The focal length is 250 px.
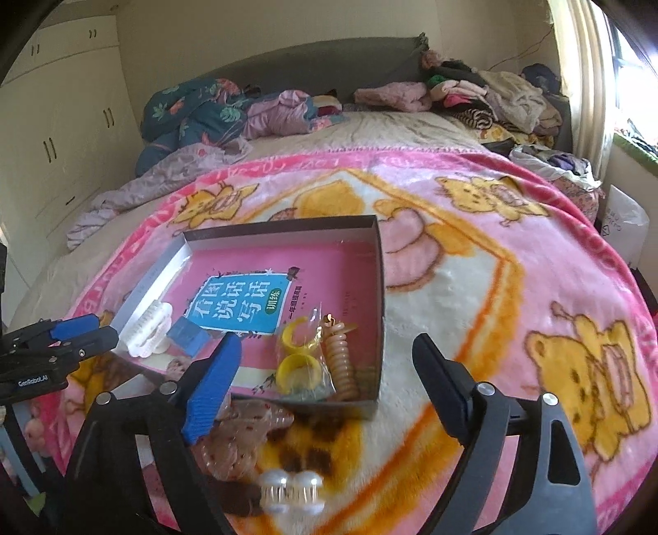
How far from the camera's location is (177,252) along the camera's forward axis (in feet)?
1.128

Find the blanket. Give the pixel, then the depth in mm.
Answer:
(473, 280), 243 mm

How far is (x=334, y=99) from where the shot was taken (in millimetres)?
1511

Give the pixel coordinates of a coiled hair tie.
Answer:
(344,366)

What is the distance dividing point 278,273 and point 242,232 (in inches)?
3.77

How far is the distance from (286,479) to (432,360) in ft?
0.408

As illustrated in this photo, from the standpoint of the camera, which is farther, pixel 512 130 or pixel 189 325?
pixel 512 130

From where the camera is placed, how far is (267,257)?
1.071 ft

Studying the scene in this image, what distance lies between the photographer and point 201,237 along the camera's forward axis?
0.357m

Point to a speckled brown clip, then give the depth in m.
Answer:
(239, 436), 0.132 m

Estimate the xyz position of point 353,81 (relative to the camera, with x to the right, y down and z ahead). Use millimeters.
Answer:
(194, -1376, 1461)

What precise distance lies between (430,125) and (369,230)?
0.929m

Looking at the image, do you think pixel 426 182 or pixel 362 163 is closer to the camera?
pixel 426 182

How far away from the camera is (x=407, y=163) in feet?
1.753

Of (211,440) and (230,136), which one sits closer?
(211,440)

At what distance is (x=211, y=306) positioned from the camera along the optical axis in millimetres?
269

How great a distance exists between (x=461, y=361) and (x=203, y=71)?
2.665 metres

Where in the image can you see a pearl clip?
[290,490]

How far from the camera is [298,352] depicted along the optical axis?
195 mm

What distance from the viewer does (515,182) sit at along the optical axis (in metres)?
0.399

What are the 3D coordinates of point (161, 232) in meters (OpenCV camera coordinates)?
(-0.358, -0.082, 0.459)
